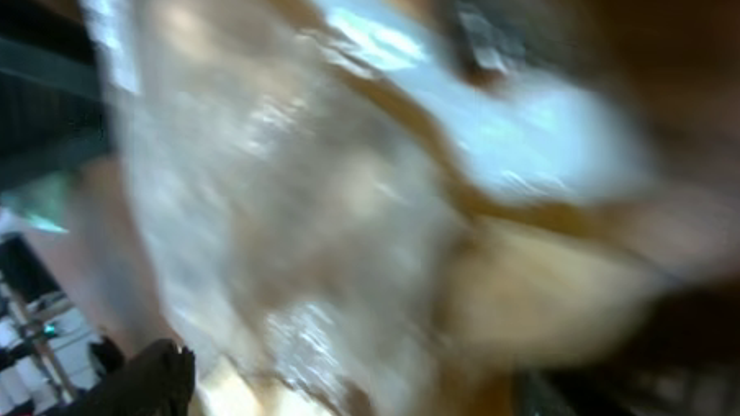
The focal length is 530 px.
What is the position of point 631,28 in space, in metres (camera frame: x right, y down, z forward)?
(0.030, -0.021, 0.060)

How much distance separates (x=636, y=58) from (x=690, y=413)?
0.170ft

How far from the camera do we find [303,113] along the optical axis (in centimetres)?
10.4

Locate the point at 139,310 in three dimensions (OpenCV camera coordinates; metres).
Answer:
(-0.153, 0.068, 0.354)

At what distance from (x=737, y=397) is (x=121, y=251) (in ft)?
1.03

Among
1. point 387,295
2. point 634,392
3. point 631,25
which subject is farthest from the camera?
point 387,295

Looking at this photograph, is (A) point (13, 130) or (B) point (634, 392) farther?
(A) point (13, 130)

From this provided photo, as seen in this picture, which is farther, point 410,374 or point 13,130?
point 13,130

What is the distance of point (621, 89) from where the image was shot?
0.211ft

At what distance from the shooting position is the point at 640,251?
0.07m

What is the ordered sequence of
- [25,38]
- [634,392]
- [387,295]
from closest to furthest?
1. [634,392]
2. [387,295]
3. [25,38]

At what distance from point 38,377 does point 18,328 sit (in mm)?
224

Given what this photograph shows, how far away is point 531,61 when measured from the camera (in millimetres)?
71

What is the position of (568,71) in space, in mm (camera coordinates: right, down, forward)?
(26, -18, 68)

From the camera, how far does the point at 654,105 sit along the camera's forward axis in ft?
0.20

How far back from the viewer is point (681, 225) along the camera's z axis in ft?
0.22

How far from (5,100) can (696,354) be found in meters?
0.16

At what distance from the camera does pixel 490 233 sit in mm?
87

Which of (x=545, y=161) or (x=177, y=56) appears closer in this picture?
(x=545, y=161)

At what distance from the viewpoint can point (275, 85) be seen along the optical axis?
107mm

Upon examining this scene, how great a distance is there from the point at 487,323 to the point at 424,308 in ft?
0.04

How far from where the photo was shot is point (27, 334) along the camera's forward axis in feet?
7.26

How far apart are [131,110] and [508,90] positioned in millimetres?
105
